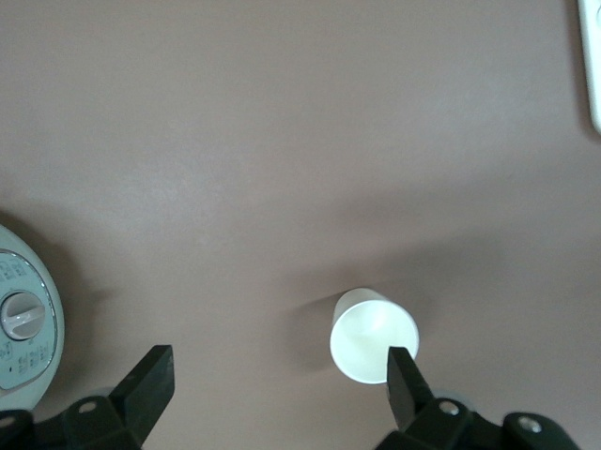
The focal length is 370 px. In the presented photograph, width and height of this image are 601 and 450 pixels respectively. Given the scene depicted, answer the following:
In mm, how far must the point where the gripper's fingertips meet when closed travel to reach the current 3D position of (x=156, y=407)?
54

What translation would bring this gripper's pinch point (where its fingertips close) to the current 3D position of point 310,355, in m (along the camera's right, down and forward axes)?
(0.018, 0.079, 0.240)

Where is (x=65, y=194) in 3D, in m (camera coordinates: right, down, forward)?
(-0.251, -0.036, 0.380)

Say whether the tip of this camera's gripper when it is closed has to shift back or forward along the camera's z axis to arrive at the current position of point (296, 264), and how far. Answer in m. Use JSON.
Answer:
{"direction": "forward", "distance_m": 0.231}

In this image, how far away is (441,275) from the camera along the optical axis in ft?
1.321

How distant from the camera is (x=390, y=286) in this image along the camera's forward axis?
0.401m

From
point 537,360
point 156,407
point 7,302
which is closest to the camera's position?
point 156,407

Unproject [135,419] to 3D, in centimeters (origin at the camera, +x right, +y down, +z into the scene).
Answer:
(-5.5, 6.3, 11.8)

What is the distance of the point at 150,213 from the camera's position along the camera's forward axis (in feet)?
1.263

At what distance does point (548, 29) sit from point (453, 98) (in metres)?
0.125

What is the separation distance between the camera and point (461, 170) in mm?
394

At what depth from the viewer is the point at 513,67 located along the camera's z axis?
1.268ft

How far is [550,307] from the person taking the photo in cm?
41.1

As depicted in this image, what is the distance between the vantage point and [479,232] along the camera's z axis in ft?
1.313

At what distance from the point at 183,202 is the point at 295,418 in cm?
27.2

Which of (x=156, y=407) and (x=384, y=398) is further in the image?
(x=384, y=398)

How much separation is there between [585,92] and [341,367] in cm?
39.0

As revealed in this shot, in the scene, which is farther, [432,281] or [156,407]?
[432,281]

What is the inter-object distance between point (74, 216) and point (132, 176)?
0.075 metres

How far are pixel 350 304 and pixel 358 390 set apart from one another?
5.65 inches

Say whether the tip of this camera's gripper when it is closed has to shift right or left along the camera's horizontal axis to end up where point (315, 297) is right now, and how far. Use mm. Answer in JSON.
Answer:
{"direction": "right", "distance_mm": 24}

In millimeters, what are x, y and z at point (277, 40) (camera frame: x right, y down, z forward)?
(-27, -195, 375)

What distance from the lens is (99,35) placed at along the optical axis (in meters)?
0.368

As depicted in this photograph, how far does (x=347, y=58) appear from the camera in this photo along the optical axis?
37.9 centimetres

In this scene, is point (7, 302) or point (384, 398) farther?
point (384, 398)

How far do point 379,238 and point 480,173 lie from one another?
13.0 centimetres

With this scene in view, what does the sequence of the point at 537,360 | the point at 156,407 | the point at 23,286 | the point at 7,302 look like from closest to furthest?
the point at 156,407 < the point at 7,302 < the point at 23,286 < the point at 537,360
